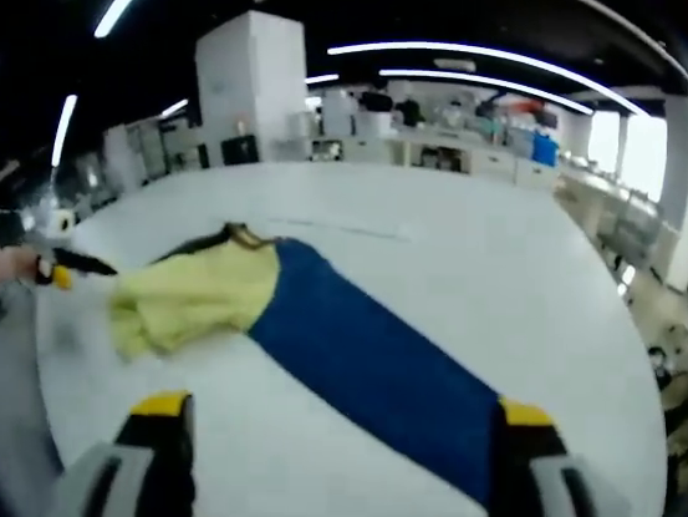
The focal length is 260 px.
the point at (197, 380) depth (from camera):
0.21 m
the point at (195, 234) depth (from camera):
0.52 m
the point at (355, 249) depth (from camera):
0.42 m
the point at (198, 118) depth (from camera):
2.62 m
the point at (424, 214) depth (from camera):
0.54 m
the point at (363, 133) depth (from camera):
2.26 m
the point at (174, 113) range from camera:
4.32 m
